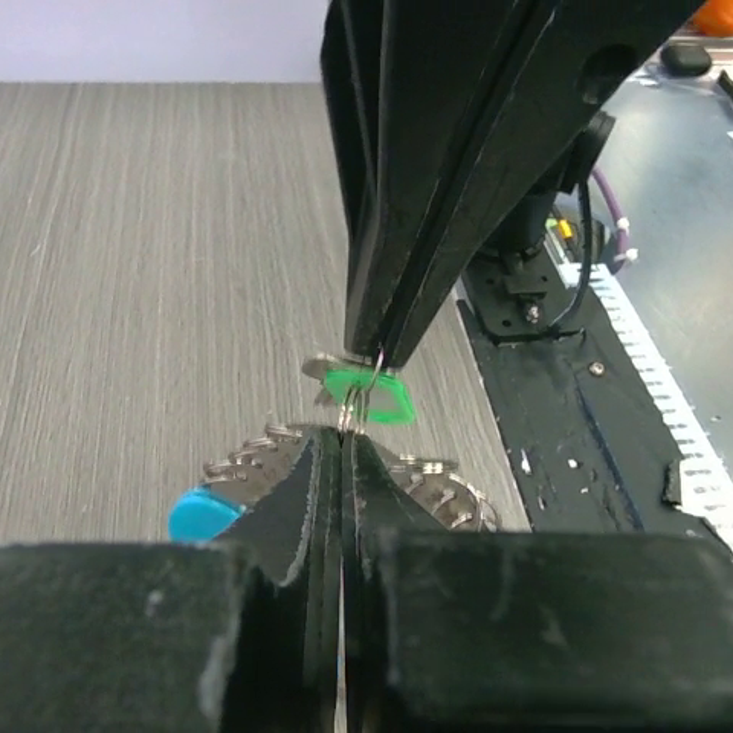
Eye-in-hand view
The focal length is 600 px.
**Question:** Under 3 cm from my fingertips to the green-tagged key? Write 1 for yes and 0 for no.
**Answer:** 1

